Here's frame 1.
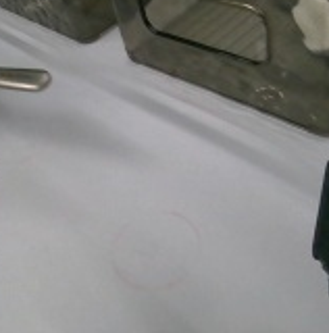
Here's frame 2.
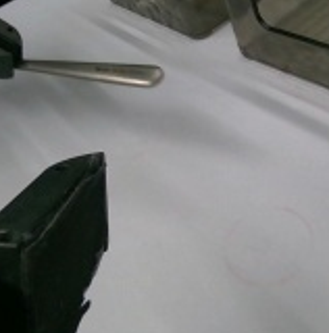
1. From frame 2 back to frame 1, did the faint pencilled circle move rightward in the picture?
No
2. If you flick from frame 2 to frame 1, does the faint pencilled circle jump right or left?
Left
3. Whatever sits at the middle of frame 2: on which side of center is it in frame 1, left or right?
Left
